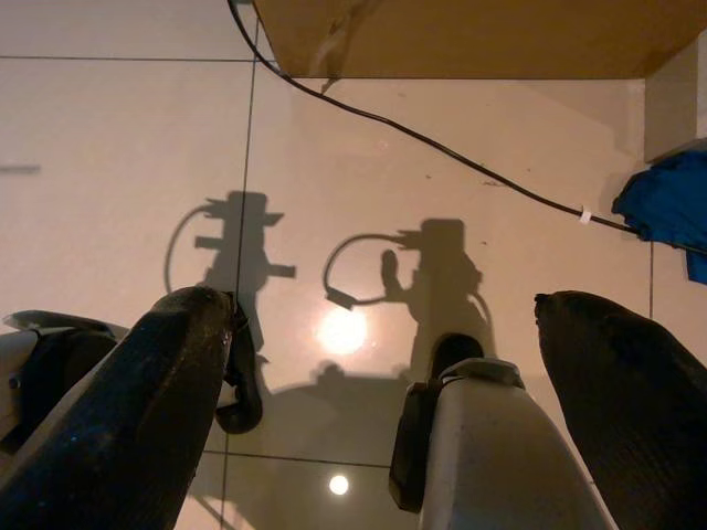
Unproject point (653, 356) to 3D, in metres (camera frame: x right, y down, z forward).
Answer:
(0.046, 0.015, 0.069)

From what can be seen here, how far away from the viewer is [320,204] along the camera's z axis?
62.6 cm

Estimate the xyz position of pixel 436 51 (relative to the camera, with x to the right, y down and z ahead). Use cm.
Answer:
(10.1, -26.5, 56.1)

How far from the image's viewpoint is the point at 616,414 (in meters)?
0.074

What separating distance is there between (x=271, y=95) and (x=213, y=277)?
271 millimetres

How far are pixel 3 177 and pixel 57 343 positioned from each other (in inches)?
19.29

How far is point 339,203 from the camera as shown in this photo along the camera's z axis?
0.625 metres

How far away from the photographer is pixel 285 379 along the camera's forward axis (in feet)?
2.022

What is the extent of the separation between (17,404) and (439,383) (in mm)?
269

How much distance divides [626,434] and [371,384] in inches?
21.96

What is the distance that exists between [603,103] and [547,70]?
96mm

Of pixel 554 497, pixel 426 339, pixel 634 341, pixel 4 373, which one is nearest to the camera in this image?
pixel 634 341

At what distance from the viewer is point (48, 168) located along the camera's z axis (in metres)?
0.652

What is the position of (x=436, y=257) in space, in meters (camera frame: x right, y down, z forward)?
(0.111, -0.006, 0.616)

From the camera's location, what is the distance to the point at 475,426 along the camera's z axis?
7.60 inches

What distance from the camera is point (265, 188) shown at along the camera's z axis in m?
0.631

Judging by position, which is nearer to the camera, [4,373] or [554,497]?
[554,497]

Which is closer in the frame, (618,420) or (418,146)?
(618,420)

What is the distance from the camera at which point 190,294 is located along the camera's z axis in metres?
0.086

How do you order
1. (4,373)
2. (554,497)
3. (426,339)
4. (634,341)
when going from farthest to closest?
(426,339)
(4,373)
(554,497)
(634,341)

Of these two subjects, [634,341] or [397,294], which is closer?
[634,341]

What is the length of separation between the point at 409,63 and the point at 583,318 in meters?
0.577

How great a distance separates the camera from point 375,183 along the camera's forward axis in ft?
2.046
